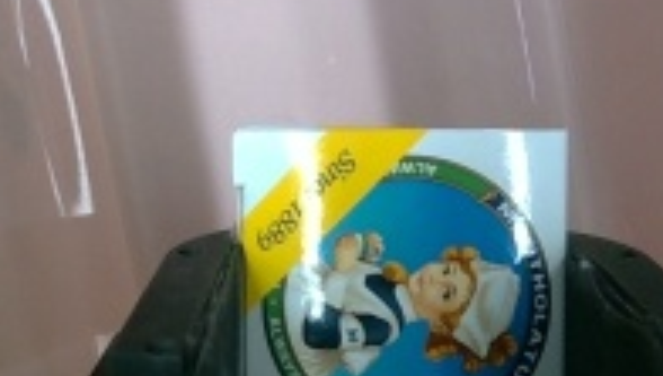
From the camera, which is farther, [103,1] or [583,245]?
[103,1]

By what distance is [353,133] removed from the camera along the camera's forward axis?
100mm

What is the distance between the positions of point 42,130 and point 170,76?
0.136 ft

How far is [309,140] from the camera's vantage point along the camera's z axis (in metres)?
0.10

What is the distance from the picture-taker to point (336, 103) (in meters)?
0.22

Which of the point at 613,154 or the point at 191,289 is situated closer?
the point at 191,289

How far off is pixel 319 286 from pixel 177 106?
0.14 metres

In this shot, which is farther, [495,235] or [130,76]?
[130,76]

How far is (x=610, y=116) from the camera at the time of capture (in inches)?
8.81

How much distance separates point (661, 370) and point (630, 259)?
0.02 m

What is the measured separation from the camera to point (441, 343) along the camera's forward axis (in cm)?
9.7

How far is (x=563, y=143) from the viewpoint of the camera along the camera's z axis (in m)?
0.10

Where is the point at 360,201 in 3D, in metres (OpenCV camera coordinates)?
(0.004, 0.002, 0.099)

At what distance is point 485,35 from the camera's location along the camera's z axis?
0.23 m

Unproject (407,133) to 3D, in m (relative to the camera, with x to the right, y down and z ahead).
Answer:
(0.010, -0.007, 0.099)

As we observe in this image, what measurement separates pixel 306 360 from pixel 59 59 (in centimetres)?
15.7

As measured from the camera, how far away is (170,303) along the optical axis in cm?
8.2

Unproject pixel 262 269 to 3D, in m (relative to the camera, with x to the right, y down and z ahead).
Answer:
(-0.009, 0.011, 0.100)

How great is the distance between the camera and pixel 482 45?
22.6 centimetres

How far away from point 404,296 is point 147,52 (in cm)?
15.1
